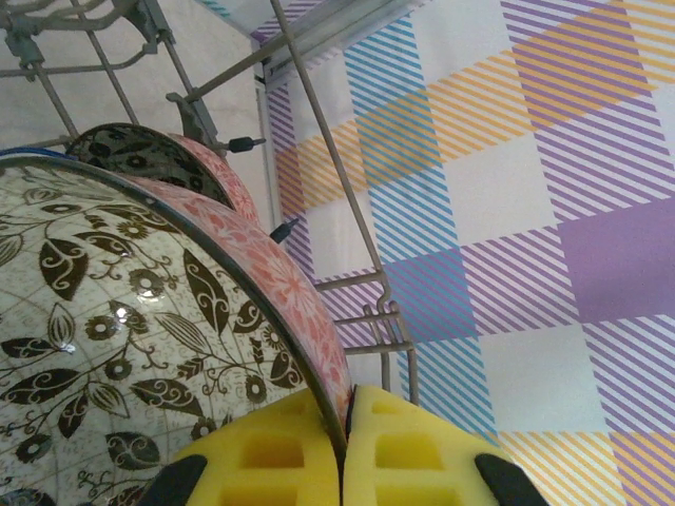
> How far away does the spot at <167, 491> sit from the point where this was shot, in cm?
Around 5.5 cm
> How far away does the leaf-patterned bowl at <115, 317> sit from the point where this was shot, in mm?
Around 134 mm
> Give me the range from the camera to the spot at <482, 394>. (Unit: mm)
Around 387 mm
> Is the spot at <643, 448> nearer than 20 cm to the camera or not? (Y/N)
N
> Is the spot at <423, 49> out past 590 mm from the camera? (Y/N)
N
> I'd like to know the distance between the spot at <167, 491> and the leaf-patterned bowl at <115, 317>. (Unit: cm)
Around 9.3 cm
